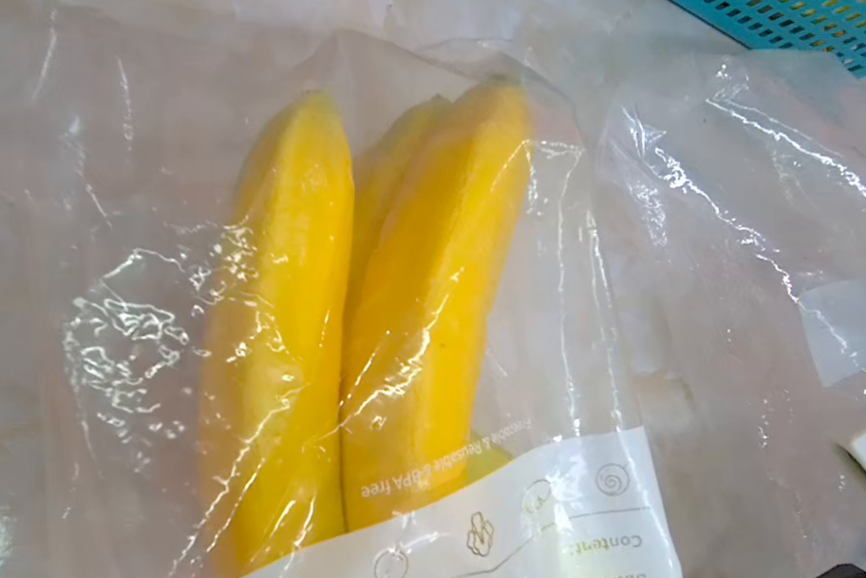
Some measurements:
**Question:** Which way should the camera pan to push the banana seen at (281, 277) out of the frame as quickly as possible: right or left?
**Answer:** right

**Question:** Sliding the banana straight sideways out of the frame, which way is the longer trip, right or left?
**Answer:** right

